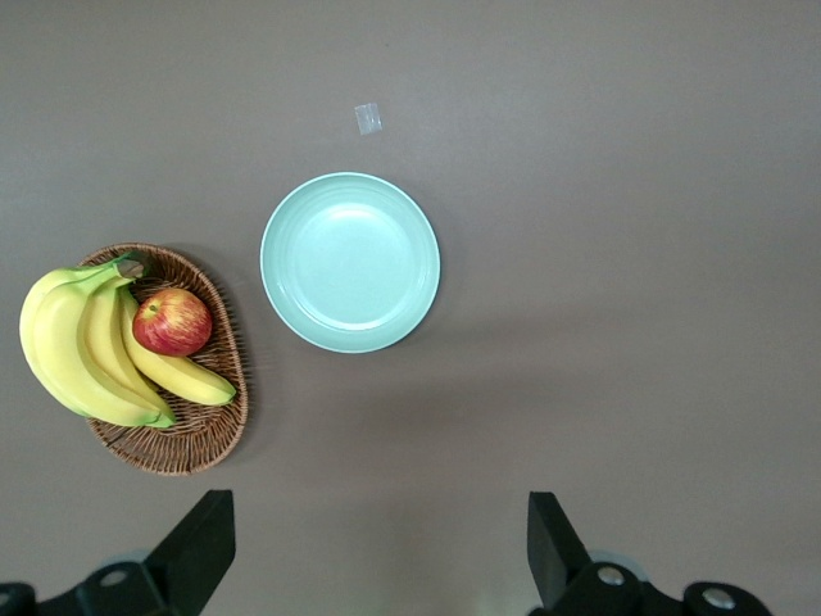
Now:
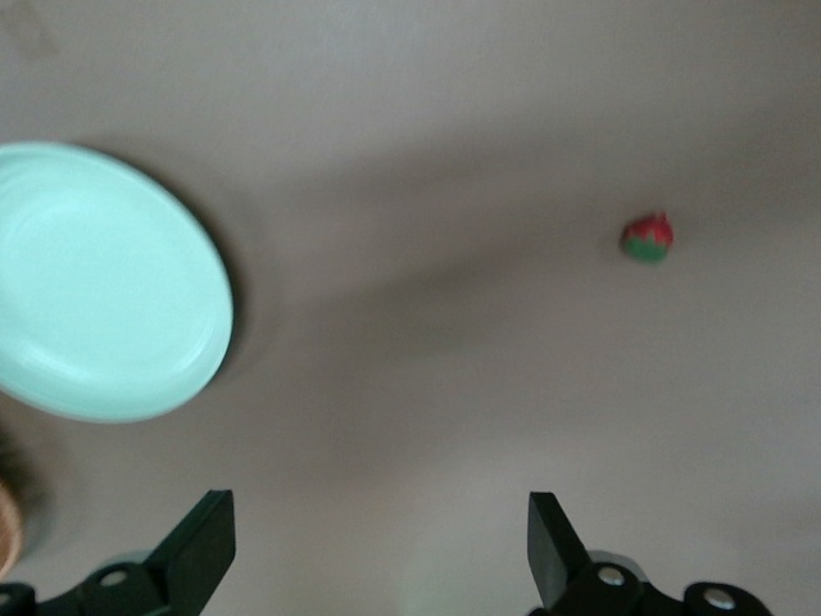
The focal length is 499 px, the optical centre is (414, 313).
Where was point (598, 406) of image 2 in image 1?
[663, 406]
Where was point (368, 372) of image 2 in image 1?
[506, 351]
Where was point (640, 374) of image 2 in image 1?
[696, 385]
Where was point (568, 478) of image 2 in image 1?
[635, 465]
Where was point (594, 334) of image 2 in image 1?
[665, 348]
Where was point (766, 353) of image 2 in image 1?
[789, 384]
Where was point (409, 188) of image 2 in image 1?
[559, 229]
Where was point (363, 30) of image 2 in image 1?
[550, 137]
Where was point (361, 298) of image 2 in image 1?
[513, 296]
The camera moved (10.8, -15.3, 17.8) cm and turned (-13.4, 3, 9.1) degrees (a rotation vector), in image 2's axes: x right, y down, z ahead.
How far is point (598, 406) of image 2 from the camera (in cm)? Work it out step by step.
In image 1: (663, 406)
Lens distortion: small
Without the rotation = (663, 406) rotated by (13.4, -3, -9.1) degrees = (632, 251)
Shift in y = 251 - 406 = -155 px
Pixels from centre = 251 - 313 = -62 px
Depth = (focal length * move down - pixels from centre * move ahead) / shift = (499 * (-15.3) - (-62) * 17.8) / (-155) = (-7634.7 - (-1103.6)) / (-155) = -6531.1 / (-155) = 42.1 cm
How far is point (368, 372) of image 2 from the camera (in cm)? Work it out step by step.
In image 1: (506, 351)
Lens distortion: small
Without the rotation = (506, 351) rotated by (13.4, -3, -9.1) degrees = (476, 221)
Shift in y = 221 - 372 = -151 px
Pixels from centre = 221 - 313 = -92 px
Depth = (focal length * move down - pixels from centre * move ahead) / shift = (499 * (-15.3) - (-92) * 17.8) / (-151) = (-7634.7 - (-1637.6)) / (-151) = -5997.1 / (-151) = 39.7 cm
